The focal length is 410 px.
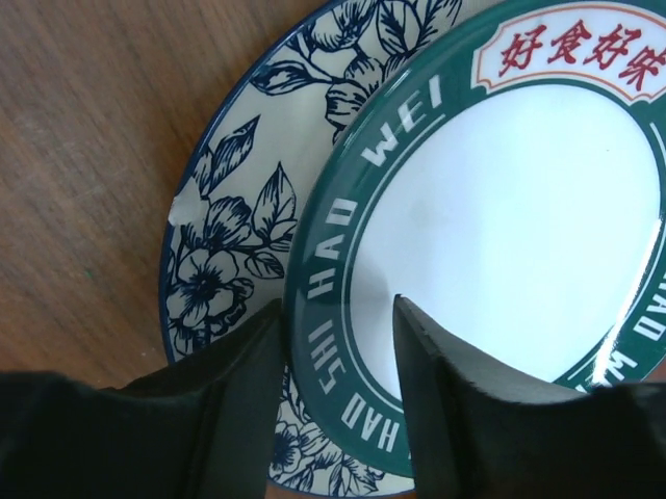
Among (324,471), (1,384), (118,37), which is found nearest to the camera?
(1,384)

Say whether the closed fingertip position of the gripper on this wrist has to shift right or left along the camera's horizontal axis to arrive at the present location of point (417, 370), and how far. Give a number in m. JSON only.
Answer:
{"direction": "right", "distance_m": 0.020}

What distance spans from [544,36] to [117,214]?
5.47 inches

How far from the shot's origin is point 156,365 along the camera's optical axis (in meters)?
0.149

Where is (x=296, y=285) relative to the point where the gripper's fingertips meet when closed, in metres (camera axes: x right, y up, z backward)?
(-0.012, 0.009, 0.028)

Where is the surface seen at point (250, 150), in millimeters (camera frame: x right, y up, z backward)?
(-25, 29, -111)

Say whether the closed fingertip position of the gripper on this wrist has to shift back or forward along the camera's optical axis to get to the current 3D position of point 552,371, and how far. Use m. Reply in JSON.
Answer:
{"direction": "forward", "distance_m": 0.038}

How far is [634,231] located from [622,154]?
0.036m

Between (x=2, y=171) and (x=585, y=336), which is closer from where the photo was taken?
(x=2, y=171)

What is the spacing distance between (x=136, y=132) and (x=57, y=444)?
0.103 meters

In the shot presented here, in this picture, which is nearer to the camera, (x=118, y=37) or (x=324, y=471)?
(x=118, y=37)

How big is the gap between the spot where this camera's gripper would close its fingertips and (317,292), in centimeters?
2.5

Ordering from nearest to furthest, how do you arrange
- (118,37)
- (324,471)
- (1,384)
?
(1,384)
(118,37)
(324,471)

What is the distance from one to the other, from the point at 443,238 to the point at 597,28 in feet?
0.258

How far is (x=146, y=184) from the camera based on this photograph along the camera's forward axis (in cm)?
12.5

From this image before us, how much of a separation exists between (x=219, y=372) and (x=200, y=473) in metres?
0.018

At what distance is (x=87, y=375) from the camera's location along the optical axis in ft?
0.465

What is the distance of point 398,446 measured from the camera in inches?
6.46

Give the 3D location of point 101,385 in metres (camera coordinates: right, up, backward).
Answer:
(-0.086, -0.046, -0.145)

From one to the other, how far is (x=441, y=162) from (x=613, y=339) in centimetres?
13.0

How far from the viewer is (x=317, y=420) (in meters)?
0.141

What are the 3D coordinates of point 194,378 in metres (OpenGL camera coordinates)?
(-0.027, -0.023, -0.075)

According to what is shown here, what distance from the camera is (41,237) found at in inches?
4.74

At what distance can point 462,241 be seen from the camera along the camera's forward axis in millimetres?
146

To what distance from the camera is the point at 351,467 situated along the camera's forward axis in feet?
0.575

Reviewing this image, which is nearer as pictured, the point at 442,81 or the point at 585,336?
the point at 442,81

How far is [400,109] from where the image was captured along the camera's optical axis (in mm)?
114
